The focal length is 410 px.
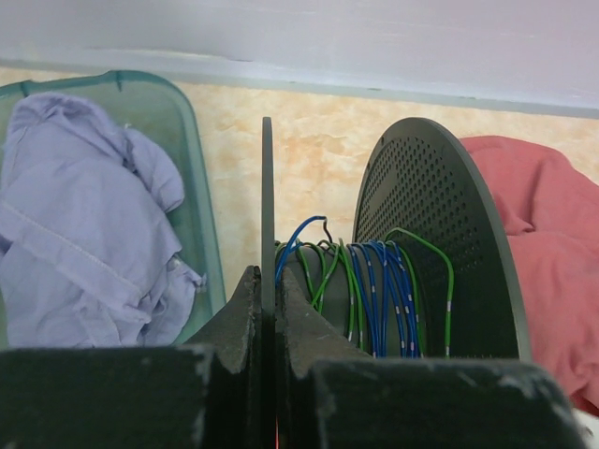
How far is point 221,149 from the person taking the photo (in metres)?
0.50

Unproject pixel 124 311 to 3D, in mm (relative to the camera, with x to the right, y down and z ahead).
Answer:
(-149, 75, 334)

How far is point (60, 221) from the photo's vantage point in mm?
346

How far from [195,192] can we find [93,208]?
95mm

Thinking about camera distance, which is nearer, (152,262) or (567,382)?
(152,262)

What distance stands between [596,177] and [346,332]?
0.56m

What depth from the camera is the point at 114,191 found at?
0.38 m

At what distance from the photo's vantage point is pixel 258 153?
507mm

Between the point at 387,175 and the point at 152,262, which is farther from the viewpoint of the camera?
the point at 152,262

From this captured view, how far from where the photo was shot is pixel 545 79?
0.58m

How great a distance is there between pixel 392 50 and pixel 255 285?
0.50 m

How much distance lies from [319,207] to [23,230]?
1.008 feet

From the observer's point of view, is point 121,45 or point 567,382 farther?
point 121,45

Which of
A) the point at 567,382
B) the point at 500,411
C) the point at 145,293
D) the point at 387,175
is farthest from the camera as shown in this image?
the point at 567,382

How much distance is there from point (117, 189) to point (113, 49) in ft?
0.88

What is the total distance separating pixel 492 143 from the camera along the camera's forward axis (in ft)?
1.80

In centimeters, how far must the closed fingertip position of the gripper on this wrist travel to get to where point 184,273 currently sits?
27.5

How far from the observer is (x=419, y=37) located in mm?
520

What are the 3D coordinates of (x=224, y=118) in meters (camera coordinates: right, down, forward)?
(-0.099, -0.138, 0.521)

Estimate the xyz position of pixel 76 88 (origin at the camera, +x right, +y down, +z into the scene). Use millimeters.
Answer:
(-245, -149, 423)

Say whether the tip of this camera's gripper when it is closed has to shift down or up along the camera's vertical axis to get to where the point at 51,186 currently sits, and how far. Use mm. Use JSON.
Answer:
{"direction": "up", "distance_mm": 54}

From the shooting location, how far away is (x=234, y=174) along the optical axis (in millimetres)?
492

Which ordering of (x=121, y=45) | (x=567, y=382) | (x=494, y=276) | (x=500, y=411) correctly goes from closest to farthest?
(x=500, y=411)
(x=494, y=276)
(x=567, y=382)
(x=121, y=45)

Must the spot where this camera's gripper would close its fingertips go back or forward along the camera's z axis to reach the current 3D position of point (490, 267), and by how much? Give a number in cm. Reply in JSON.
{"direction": "back", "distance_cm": 2.4}

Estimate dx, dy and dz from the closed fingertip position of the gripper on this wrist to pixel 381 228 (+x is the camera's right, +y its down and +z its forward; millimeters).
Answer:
(51, -17, 56)

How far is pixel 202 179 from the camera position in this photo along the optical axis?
393 mm

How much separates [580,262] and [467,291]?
1.319 feet
